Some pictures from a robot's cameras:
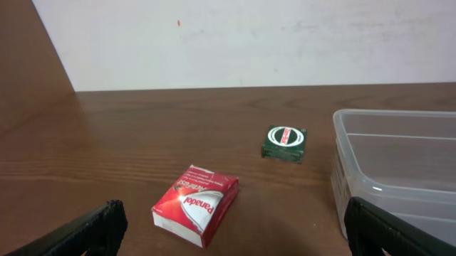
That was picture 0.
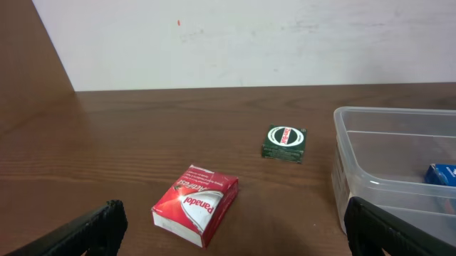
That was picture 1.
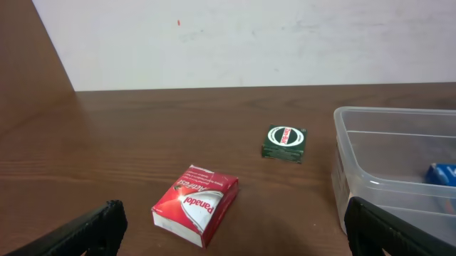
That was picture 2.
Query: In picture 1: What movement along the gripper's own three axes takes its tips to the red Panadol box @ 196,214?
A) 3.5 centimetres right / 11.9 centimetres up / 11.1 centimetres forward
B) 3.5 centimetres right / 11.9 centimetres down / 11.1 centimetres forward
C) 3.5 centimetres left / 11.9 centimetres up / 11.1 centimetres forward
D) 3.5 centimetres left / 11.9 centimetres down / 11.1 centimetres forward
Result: D
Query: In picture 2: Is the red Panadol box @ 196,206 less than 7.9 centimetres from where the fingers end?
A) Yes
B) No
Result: B
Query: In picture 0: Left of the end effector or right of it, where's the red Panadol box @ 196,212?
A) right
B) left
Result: B
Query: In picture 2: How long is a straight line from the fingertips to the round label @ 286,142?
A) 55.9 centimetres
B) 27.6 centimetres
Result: B
